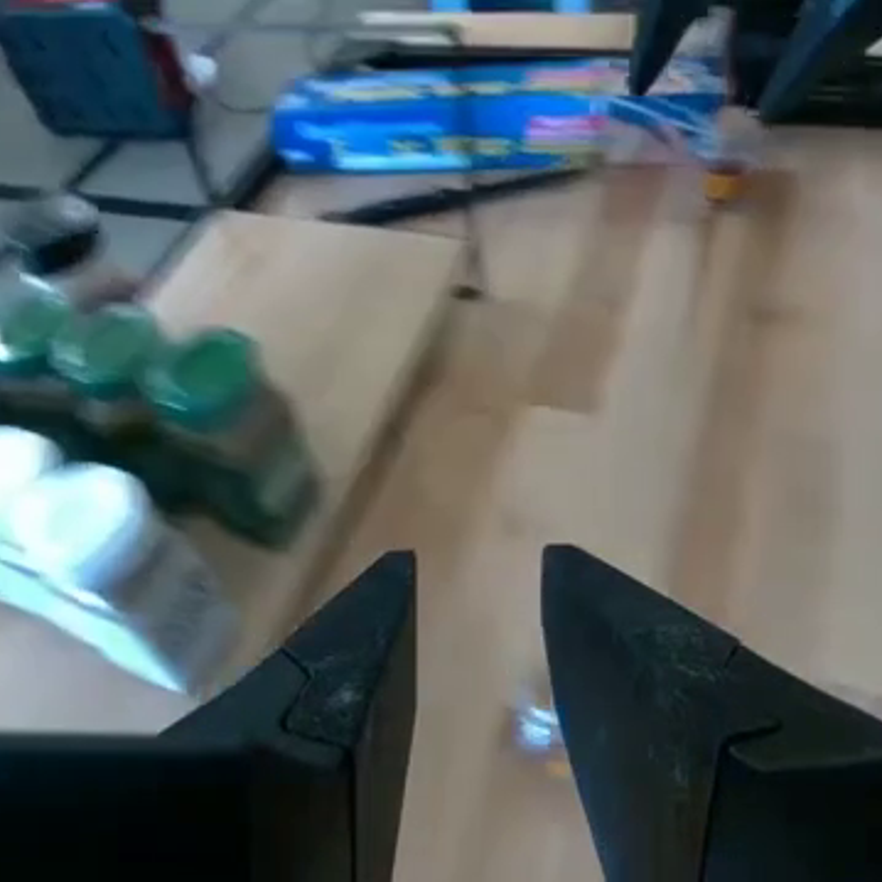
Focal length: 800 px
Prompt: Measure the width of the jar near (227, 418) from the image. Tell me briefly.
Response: My estimate is 4cm.

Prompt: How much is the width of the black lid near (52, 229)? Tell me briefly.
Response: It measures about 4cm.

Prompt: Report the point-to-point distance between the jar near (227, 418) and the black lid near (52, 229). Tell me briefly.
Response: About 16cm.

